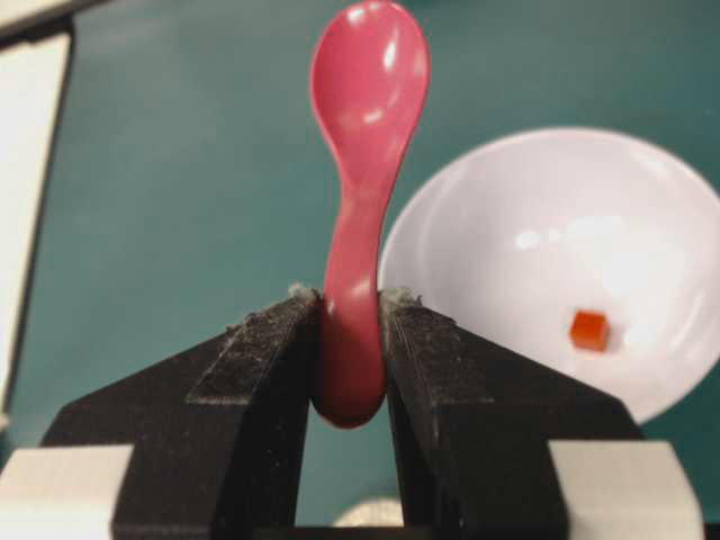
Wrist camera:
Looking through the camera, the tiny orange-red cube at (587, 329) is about 13.6 inches away.
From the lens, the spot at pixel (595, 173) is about 14.0 inches away.
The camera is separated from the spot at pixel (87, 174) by 22.3 inches.
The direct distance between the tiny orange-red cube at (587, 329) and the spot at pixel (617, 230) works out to 2.1 inches.
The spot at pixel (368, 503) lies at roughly 13.2 inches from the camera.
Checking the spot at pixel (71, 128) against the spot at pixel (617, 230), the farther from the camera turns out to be the spot at pixel (71, 128).
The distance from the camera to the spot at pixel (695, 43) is 17.6 inches.
